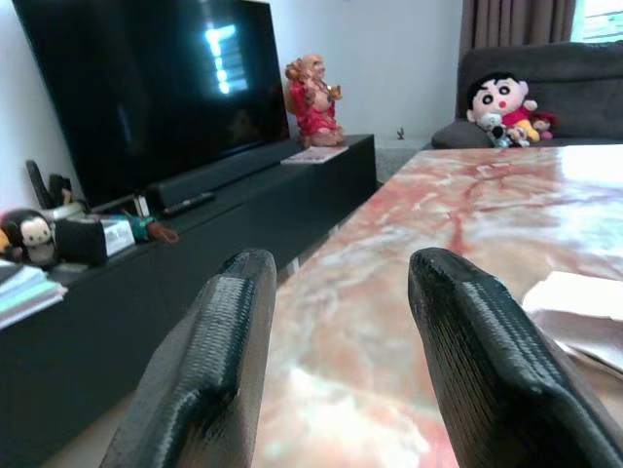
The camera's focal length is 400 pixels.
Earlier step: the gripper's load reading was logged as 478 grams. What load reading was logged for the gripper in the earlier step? The logged load reading was 478 grams.
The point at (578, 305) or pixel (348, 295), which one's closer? The point at (578, 305).
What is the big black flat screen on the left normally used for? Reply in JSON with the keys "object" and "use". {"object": "television", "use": "watching shows and videos"}
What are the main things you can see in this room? There is a TV with a soundbar on a black cabinet, a red and gold figurine, a marbled tabletop, a dark sofa with plush toys, and some papers.
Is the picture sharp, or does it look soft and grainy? The picture looks somewhat soft and grainy, with a bright glare on the tabletop.
